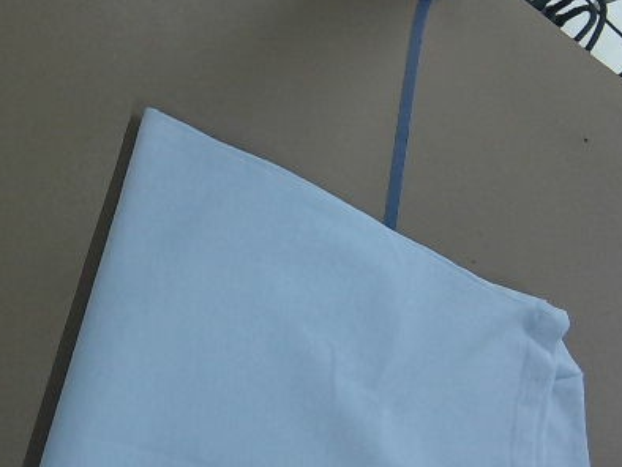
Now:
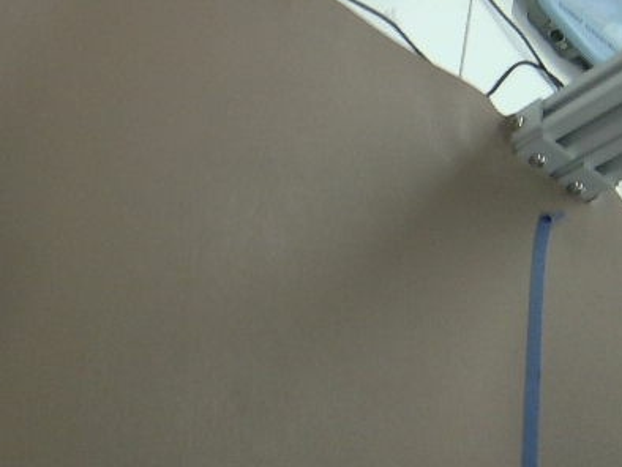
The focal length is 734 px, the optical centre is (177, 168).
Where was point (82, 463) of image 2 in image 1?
[3, 141]
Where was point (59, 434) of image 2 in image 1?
out of view
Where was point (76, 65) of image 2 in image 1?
out of view
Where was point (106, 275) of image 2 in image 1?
out of view
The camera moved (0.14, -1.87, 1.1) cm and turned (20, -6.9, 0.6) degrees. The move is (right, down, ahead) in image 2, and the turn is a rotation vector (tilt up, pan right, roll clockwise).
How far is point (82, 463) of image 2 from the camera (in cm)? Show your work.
Match in image 1: (3, 141)
Lens distortion: small
With the camera's turn undone = (3, 141) rotated by (-20, 6.9, -0.6) degrees = (90, 404)
Disparity in y = 404 − 463 = -59 px
Pixels from centre = 404 − 168 = 236 px
Depth = (focal length × move down − pixels from centre × move ahead) ÷ disparity = (734 × (-1.87) − 236 × 1.1) ÷ (-59) = (-1372.58 − 259.6) ÷ (-59) = -1632.18 ÷ (-59) = 27.7 cm
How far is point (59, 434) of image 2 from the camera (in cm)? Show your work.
Match in image 1: out of view, so can't triangulate
Estimated depth ≈ 28.1 cm
